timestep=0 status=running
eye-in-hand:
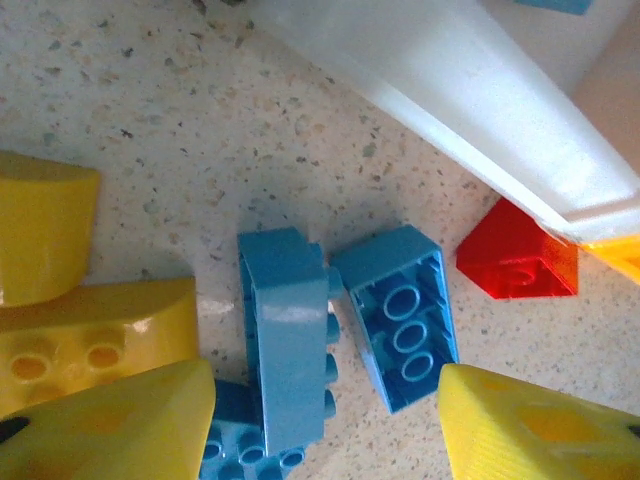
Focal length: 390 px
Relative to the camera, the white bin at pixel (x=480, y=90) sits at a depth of 8.0cm.
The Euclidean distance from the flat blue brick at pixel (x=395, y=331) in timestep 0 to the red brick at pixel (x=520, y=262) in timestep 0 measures 5.3cm.
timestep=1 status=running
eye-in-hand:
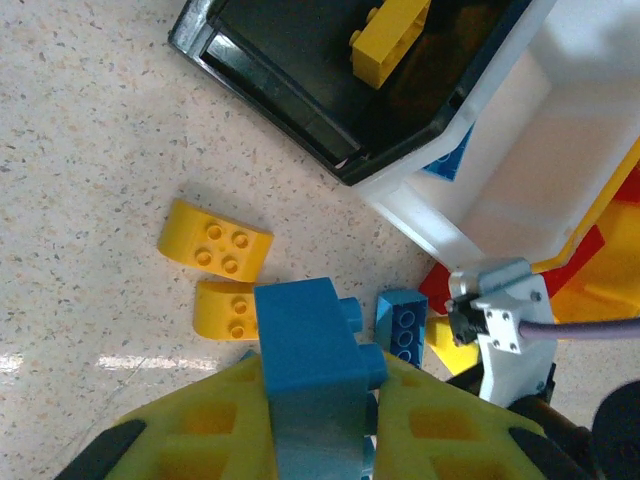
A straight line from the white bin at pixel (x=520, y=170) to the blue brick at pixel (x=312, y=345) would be 27.1cm long.
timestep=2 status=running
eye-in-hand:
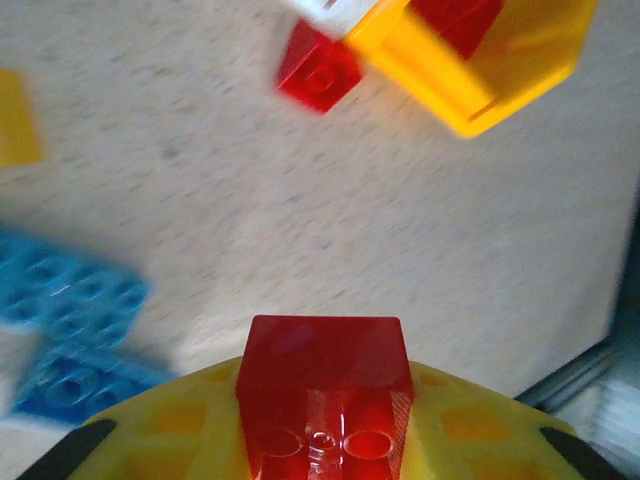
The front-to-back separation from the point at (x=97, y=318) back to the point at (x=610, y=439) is 49.7cm.
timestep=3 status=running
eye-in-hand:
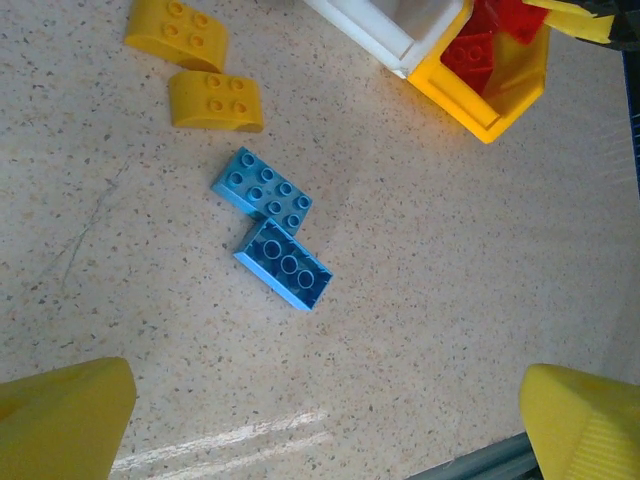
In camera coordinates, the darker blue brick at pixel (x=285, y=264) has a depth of 27.1cm.
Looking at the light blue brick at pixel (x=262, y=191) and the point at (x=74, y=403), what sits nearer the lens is the point at (x=74, y=403).
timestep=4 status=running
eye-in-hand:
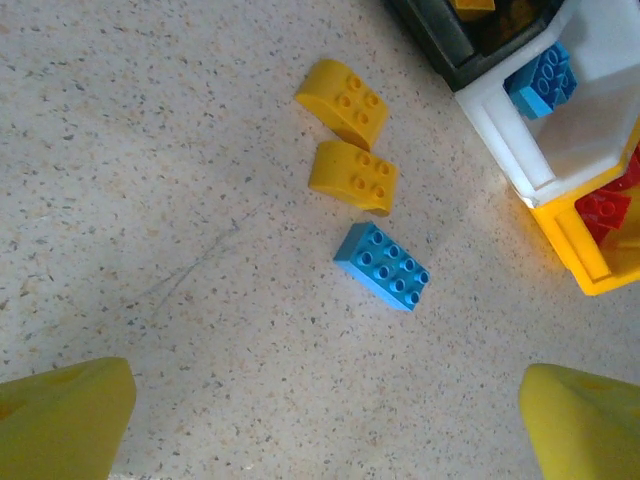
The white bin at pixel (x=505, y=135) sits 29.5cm from the camera.
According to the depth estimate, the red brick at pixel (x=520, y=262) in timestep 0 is 13.9cm from the camera.
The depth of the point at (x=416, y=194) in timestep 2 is 28.0cm.
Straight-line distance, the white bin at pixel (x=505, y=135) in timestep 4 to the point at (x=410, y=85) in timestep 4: 8.2cm.
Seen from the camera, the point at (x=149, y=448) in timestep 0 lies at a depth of 6.2cm.
